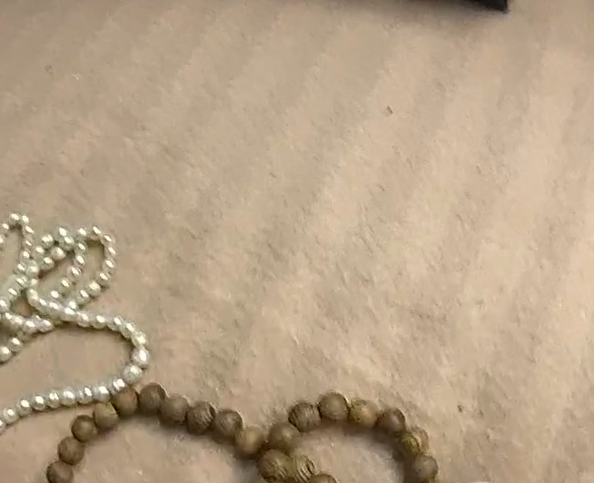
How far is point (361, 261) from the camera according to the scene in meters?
0.13

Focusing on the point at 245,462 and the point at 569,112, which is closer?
the point at 245,462

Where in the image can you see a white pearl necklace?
[45, 323]

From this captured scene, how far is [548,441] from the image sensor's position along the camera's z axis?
0.357ft

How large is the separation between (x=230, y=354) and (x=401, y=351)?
0.130 ft

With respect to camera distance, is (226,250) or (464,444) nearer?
(464,444)

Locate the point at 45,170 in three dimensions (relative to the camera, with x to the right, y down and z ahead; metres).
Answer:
(-0.077, -0.025, 0.162)

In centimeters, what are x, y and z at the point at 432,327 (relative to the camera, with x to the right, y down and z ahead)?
(3.1, 1.9, 12.4)

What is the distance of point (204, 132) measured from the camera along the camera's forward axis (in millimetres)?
158

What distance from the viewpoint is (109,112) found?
0.552 ft

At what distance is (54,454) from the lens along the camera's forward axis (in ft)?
0.40

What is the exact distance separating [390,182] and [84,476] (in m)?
0.10

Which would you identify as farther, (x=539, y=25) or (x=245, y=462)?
(x=539, y=25)

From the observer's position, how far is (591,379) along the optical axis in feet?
0.37

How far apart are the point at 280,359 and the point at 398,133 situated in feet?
0.23

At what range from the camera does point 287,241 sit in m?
0.14

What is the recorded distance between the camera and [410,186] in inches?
5.57

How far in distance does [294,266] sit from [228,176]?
33 millimetres
